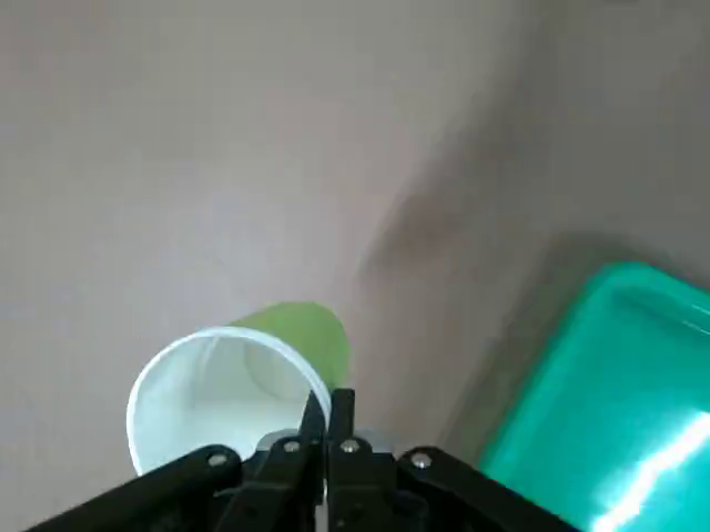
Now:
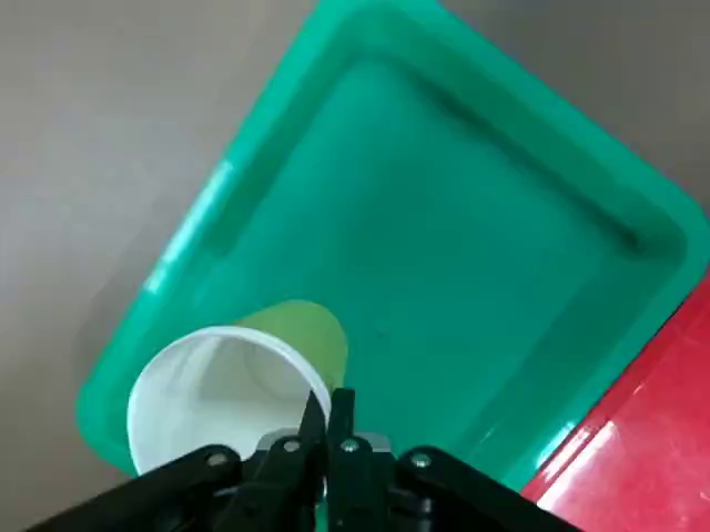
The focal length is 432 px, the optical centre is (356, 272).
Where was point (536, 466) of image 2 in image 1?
out of view
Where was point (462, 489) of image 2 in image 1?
on the gripper
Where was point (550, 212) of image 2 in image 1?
out of view
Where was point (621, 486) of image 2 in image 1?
out of view
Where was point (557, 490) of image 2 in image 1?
out of view
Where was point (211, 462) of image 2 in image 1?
on the gripper
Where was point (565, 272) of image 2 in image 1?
out of view
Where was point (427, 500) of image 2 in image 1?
on the gripper
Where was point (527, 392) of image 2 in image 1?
out of view
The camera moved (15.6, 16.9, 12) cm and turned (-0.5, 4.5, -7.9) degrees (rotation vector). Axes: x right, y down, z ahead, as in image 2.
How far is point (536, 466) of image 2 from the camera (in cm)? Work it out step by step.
In image 1: out of view, so can't triangulate
Depth by eye ≈ 25.2 cm
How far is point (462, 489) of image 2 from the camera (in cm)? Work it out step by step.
In image 1: it moves with the camera, so can't triangulate
Depth by eye ≈ 9.2 cm
